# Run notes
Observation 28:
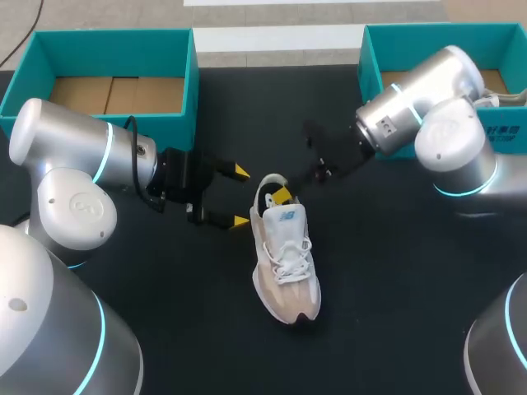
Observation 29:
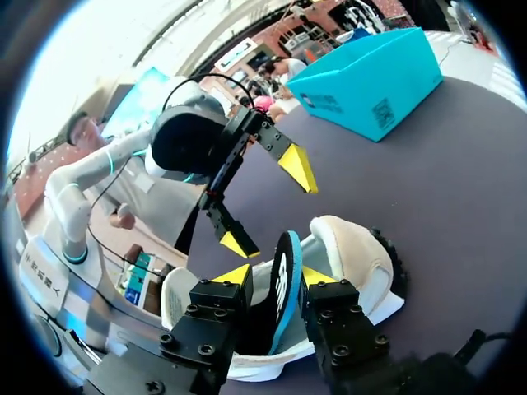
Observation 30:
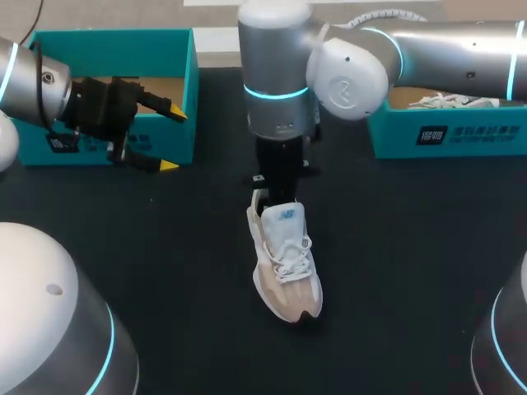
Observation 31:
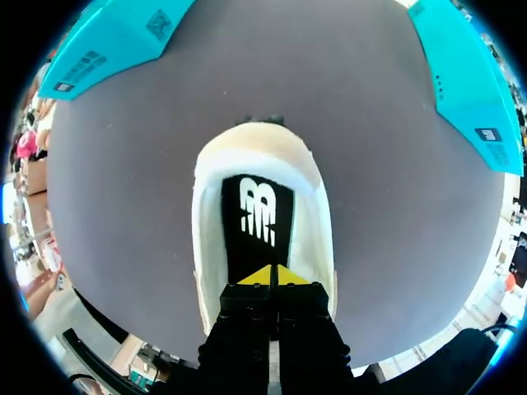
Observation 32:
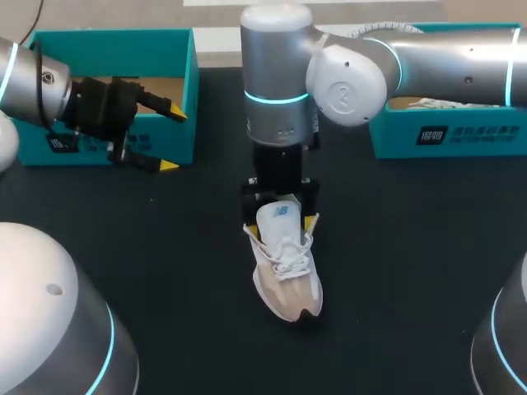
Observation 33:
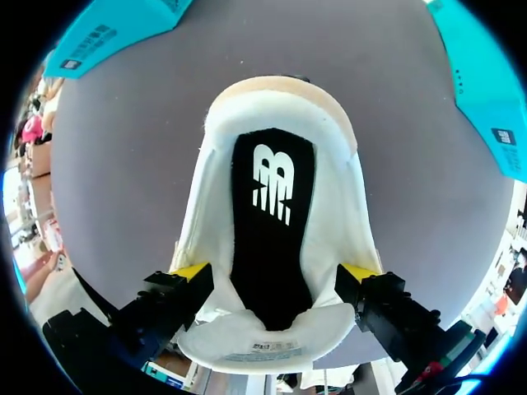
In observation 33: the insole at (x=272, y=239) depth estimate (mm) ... 136
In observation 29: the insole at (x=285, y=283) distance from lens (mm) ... 91
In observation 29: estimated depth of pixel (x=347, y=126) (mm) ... 331
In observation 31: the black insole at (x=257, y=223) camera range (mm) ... 134
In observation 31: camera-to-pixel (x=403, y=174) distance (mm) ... 172
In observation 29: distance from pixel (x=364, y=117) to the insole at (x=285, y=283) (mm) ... 278
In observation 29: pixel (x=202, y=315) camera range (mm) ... 61
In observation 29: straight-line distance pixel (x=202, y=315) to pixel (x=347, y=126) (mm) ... 396
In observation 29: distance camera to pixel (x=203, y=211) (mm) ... 727
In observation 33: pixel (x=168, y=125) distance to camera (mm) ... 148
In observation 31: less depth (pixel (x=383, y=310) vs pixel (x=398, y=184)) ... pixel (x=398, y=184)
